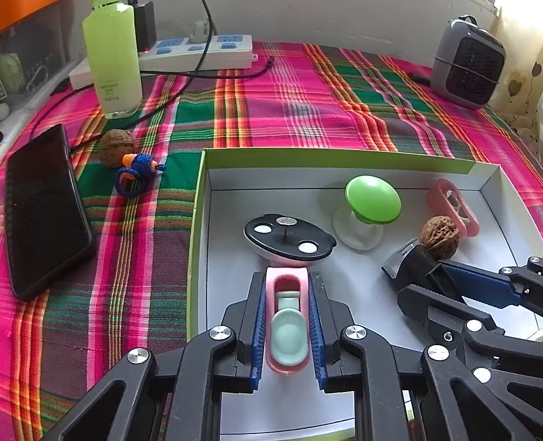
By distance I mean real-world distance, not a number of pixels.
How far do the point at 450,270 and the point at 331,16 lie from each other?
0.496 meters

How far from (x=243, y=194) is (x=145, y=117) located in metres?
0.136

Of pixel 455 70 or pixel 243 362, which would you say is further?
pixel 455 70

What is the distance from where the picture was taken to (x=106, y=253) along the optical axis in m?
0.141

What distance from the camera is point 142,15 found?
0.744 feet

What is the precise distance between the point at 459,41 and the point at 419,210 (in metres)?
0.284

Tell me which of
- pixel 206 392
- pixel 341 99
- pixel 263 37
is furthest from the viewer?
pixel 263 37

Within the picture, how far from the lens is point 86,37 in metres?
0.148

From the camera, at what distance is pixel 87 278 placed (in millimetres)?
131

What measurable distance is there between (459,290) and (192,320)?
0.141m

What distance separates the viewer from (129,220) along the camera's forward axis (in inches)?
6.12

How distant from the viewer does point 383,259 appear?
0.498ft

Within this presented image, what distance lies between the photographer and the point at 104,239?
0.147 m

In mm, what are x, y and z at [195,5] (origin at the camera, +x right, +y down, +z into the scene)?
(-140, -375, 350)

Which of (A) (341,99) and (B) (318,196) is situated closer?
(B) (318,196)

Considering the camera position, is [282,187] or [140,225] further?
[282,187]

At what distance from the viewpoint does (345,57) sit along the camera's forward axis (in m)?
0.355

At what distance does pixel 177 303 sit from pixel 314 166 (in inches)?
4.39

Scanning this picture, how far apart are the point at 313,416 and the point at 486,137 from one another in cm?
38.3

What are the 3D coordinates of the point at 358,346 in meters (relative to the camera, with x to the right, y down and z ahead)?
(0.025, 0.038, 0.072)

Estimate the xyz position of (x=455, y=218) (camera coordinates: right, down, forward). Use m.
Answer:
(0.126, 0.000, 0.154)

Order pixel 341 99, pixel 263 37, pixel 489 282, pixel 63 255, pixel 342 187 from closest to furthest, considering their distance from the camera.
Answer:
1. pixel 489 282
2. pixel 63 255
3. pixel 342 187
4. pixel 341 99
5. pixel 263 37

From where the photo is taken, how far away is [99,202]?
16.1 centimetres
